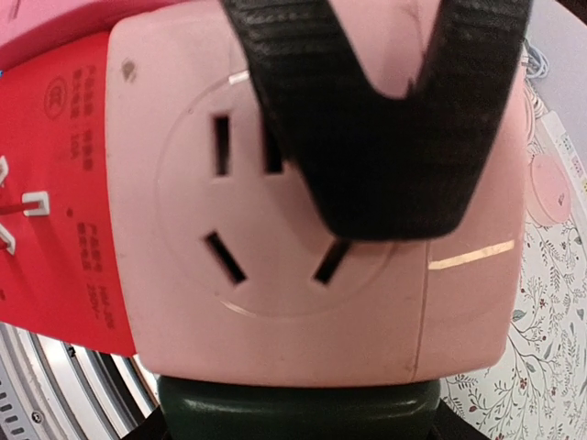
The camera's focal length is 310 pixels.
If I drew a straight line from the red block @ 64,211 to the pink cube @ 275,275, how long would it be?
4.1 cm
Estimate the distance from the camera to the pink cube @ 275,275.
4.3 cm
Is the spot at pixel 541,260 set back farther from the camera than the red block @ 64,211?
yes
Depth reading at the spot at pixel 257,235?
4.2 cm
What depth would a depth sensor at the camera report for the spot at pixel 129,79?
3.9 cm
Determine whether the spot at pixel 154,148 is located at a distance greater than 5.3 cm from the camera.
no
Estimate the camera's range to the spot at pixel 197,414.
4.9 cm
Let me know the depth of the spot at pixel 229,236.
4.3 cm
